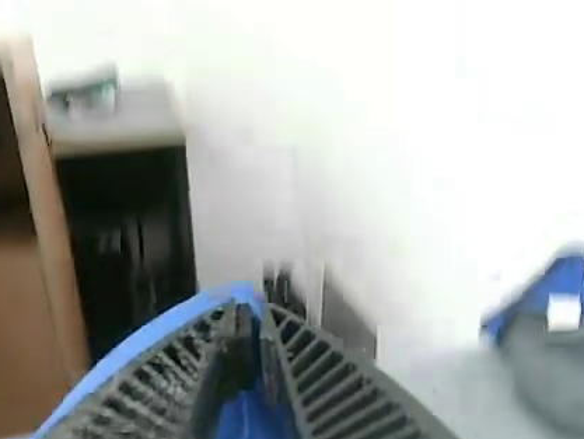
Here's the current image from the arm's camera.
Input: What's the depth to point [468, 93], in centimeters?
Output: 86.1 cm
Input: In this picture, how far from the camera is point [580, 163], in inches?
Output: 28.5 in
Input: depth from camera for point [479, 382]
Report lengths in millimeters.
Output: 630 mm
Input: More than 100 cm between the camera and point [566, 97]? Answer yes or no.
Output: No
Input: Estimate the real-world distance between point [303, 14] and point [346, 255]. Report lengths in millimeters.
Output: 461 mm
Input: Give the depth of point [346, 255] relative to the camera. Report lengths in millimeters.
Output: 1236 mm
